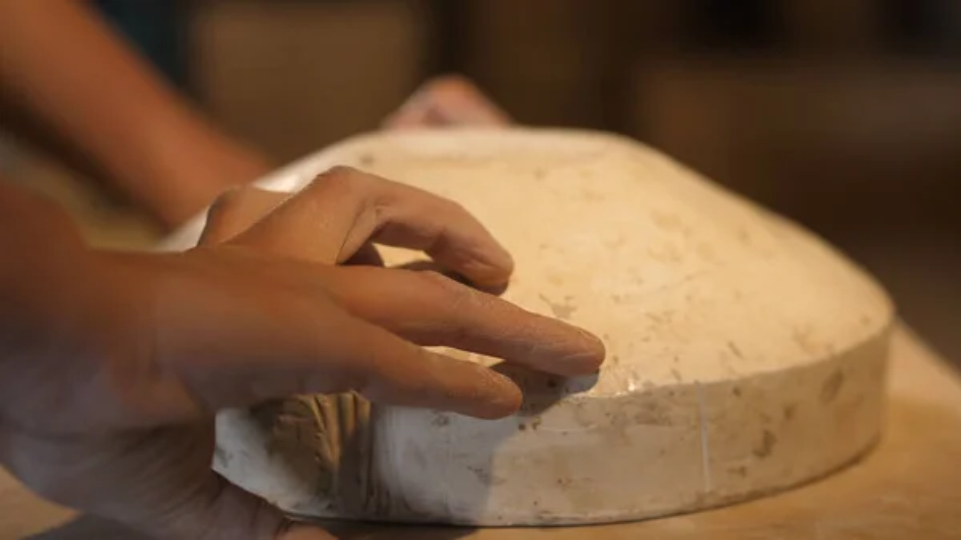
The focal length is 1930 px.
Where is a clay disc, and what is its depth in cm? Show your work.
Location: (662, 314)
Edges: (220, 417), (892, 308)
Size in pixels = sqrt((892 - 220)^2 + (417 - 308)^2) = 681 px
Actual size: about 22.0 cm
Depth = focal length * actual size / size in pixels = 1930 * 22.0 / 681 = 62.3 cm
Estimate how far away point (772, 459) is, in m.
0.630
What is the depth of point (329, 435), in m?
0.601
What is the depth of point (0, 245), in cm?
48.2
